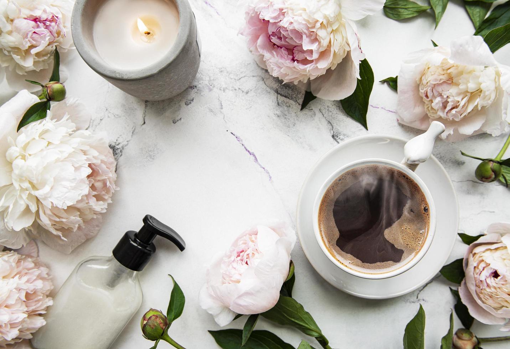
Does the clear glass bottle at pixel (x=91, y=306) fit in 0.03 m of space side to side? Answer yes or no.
No
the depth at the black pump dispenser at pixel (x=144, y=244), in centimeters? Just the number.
50.1
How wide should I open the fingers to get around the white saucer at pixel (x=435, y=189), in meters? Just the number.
0.152
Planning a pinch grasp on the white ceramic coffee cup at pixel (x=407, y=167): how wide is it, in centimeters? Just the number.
9.6
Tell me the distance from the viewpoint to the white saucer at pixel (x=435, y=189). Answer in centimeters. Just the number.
50.3
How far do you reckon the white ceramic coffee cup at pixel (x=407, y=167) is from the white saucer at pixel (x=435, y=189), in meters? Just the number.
0.073
